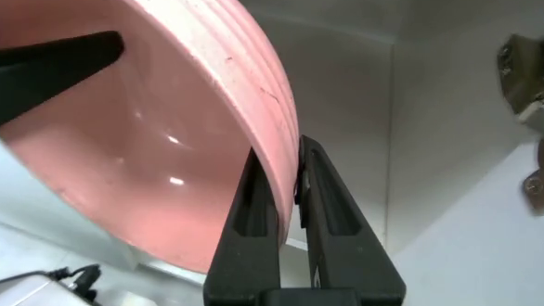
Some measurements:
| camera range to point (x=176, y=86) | 0.140 m. |
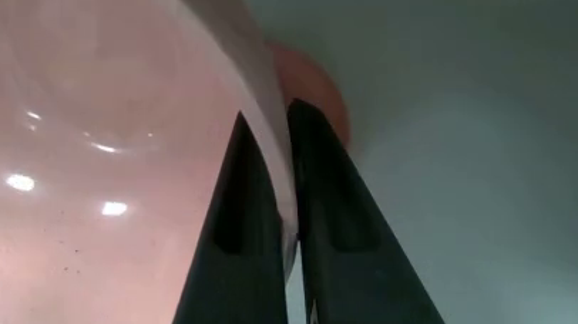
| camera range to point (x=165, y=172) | 0.146 m. |
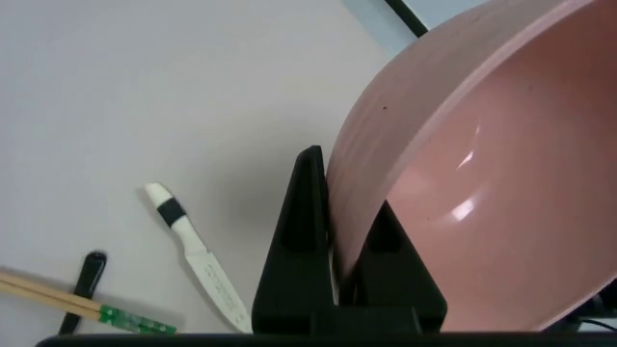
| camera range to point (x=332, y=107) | 0.501 m. |
